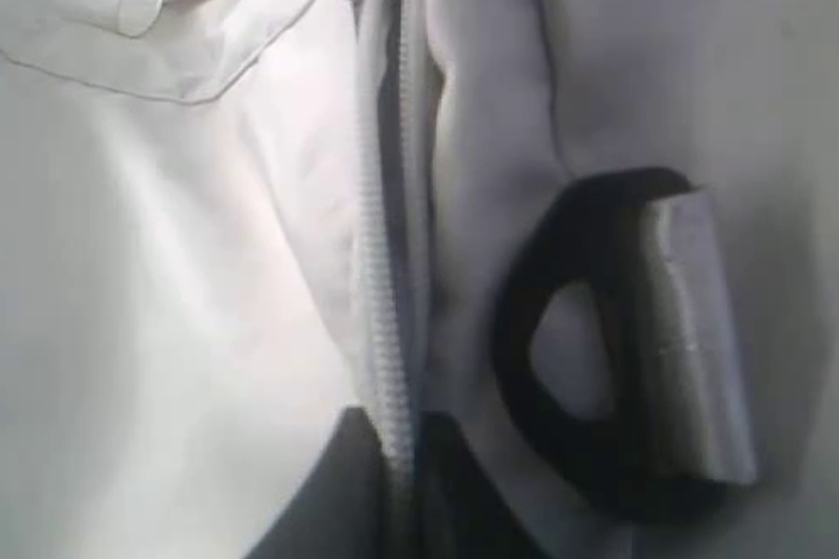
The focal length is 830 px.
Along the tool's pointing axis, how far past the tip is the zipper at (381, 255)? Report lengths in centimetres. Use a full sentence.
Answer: The remaining forward travel before the fingers are even with the zipper at (381, 255) is 0.9 centimetres.
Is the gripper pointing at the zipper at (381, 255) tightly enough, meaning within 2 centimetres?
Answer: nope
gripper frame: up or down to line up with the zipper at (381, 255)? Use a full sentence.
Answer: For pointing at the zipper at (381, 255), the required vertical shift in the gripper's frame is up.
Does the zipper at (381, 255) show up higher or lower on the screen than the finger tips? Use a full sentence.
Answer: The zipper at (381, 255) is higher in the photo.
